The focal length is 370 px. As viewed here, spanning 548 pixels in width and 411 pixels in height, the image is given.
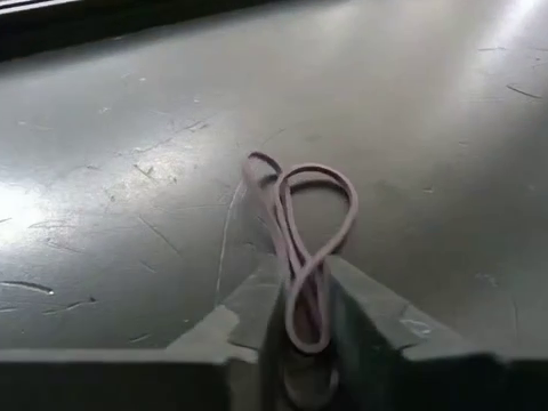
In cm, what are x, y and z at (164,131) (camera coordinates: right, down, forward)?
(-3.6, -2.4, 12.3)

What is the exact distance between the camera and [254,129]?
0.122 metres

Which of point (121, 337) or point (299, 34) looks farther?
point (299, 34)

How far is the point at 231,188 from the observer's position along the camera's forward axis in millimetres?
105

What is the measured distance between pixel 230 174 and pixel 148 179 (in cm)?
2.4

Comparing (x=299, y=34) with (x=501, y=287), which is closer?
(x=501, y=287)

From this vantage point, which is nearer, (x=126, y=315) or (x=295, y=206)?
(x=126, y=315)

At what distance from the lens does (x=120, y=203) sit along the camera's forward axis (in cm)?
10.5

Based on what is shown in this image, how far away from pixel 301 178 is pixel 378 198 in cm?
2.2

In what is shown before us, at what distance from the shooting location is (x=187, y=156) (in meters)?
0.114

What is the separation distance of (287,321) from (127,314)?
3.6 centimetres

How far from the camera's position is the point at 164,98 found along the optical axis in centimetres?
14.0

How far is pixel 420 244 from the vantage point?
91 millimetres

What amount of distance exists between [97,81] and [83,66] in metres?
0.016

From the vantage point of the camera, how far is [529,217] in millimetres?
96

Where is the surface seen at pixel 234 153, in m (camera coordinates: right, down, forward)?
(-0.012, -0.016, 0.114)

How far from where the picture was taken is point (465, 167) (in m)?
0.107
